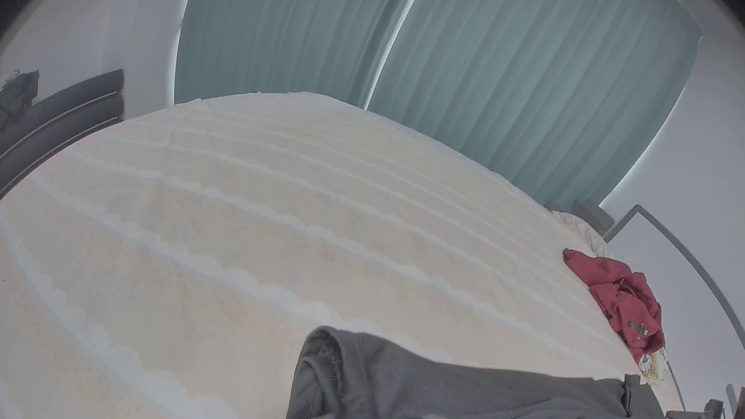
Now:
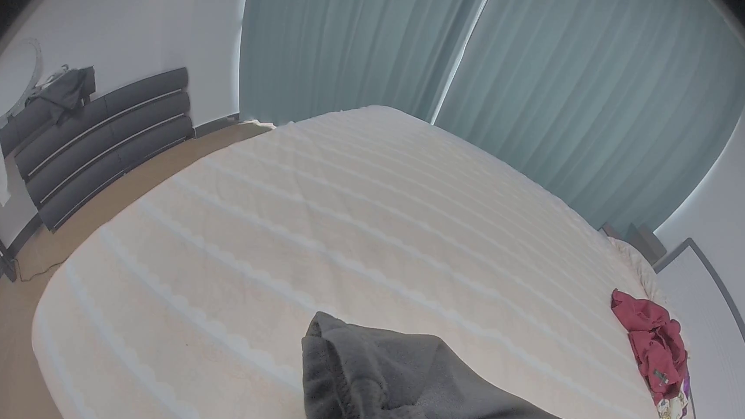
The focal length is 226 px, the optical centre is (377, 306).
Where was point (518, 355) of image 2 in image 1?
[436, 288]
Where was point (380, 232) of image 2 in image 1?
[243, 162]
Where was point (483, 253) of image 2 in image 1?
[387, 185]
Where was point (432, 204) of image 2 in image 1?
[328, 146]
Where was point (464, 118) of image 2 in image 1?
[397, 103]
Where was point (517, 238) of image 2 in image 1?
[439, 183]
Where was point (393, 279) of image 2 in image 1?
[237, 197]
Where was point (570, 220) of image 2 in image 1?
[510, 189]
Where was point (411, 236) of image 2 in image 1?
[284, 165]
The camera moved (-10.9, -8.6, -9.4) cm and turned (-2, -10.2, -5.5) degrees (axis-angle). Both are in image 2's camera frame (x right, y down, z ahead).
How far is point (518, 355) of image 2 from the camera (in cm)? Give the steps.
In image 1: (436, 288)
Lens distortion: too large to triangulate
Depth by eye ≈ 28.2 cm
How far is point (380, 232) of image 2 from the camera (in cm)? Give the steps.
In image 1: (243, 162)
Lens distortion: too large to triangulate
Depth by eye ≈ 33.4 cm
